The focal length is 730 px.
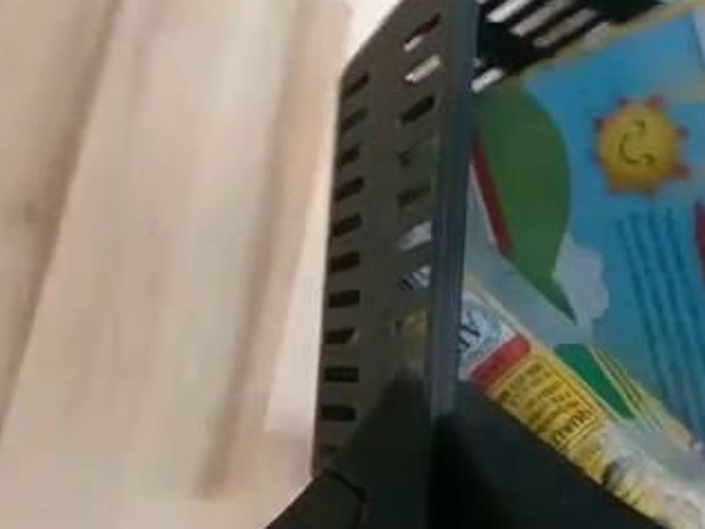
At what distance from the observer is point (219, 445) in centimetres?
25.3

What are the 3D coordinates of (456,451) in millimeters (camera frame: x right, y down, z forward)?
(12, 22, 83)

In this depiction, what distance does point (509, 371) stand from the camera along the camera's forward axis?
11.9 centimetres

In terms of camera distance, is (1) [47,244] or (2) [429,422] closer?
(2) [429,422]

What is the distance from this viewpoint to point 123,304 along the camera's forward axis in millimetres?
228

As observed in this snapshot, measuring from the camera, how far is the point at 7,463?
0.658 feet

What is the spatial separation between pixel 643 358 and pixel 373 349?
50 mm

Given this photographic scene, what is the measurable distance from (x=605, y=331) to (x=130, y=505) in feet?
0.538

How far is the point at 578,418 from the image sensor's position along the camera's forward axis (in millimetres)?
117

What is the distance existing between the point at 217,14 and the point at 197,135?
4.4 cm

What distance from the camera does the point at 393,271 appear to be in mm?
116

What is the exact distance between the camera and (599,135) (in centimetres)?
12.8

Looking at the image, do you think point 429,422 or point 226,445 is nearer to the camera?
point 429,422

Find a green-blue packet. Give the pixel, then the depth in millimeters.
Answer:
(601, 440), 115 millimeters

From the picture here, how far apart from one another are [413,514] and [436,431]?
2.2 cm

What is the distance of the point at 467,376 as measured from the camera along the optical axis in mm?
117

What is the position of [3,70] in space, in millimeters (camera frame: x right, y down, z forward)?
(-96, -53, 203)
